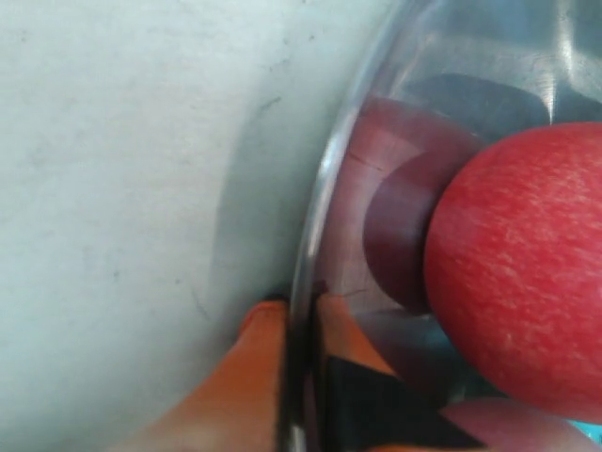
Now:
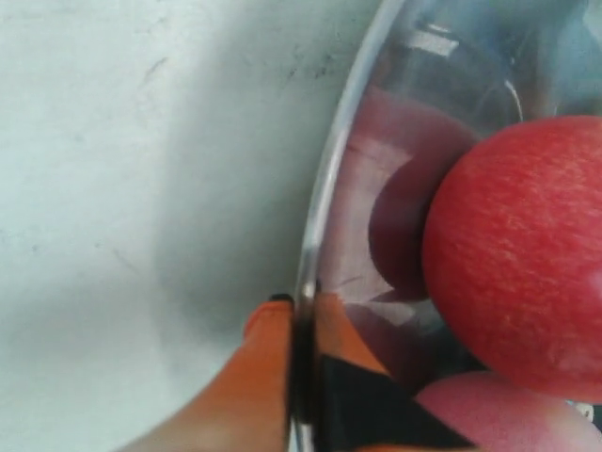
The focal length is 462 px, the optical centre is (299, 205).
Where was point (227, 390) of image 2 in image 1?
on the gripper
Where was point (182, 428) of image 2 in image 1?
on the gripper
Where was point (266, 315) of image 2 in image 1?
on the gripper
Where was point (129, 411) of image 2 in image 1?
out of view
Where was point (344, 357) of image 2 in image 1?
on the gripper
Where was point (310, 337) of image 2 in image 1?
on the gripper
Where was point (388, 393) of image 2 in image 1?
on the gripper
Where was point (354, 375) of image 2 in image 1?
on the gripper
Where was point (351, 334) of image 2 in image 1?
on the gripper
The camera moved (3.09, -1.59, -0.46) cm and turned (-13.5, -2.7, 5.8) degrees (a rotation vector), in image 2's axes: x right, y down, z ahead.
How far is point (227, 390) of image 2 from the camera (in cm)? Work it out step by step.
Same point in image 1: it moves with the camera, so can't triangulate
Depth ≈ 7.4 cm
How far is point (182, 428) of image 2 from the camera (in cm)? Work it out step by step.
Same point in image 1: it moves with the camera, so can't triangulate
Depth ≈ 6.3 cm
